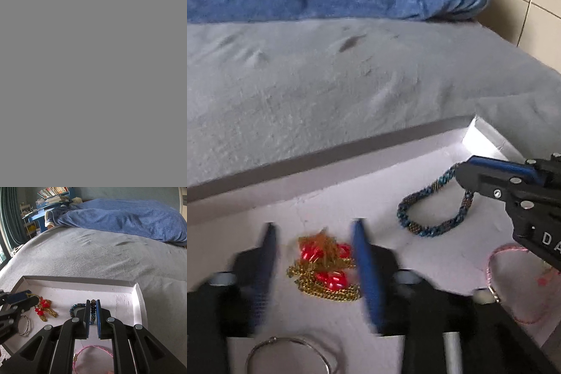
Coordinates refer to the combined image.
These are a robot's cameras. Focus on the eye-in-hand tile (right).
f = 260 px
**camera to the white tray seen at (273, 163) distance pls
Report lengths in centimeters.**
around 15.5 cm

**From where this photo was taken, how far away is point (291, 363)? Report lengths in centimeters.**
around 11.4 cm

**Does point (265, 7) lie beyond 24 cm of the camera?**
yes

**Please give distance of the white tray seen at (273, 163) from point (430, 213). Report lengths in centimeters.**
around 12.0 cm

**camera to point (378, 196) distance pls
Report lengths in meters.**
around 0.200 m

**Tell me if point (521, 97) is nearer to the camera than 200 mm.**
no

